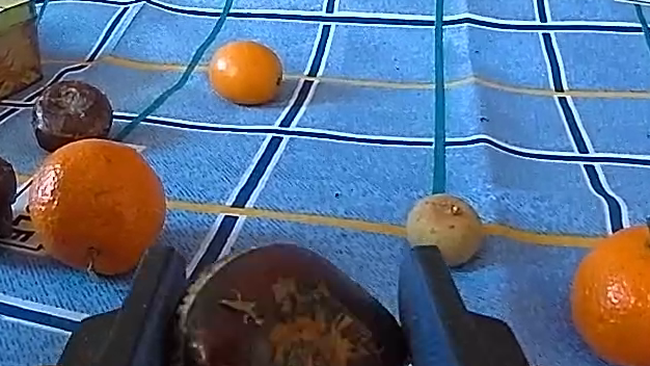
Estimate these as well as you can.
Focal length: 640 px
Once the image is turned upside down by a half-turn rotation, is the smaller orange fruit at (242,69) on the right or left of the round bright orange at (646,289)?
Right

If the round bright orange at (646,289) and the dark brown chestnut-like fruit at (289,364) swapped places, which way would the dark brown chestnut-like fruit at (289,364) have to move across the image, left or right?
Right

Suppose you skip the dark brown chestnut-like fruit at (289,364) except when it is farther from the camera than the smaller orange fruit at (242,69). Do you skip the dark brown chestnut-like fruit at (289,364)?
Yes

